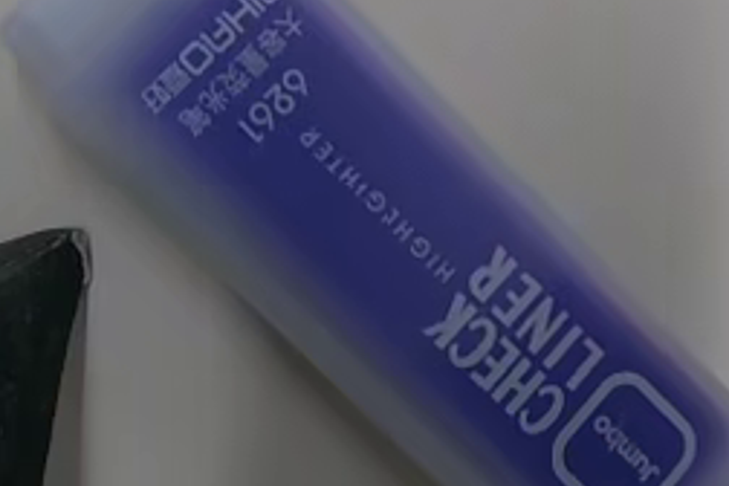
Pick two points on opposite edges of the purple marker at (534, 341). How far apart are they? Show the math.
True size ≈ 2.4 cm
Edges: (414, 459), (600, 277)
Size in pixels = sqrt((600 - 414)^2 + (459 - 277)^2) = 260 px
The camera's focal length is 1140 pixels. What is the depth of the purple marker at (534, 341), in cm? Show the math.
Depth = focal length * true size / size in pixels = 1140 * 2.4 / 260 = 10.5 cm
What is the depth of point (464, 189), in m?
0.10
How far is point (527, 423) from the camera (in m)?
0.10
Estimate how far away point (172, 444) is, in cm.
10.9
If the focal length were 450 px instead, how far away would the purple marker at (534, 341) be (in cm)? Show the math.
Depth = focal length * true size / size in pixels = 450 * 2.4 / 260 = 4.2 cm
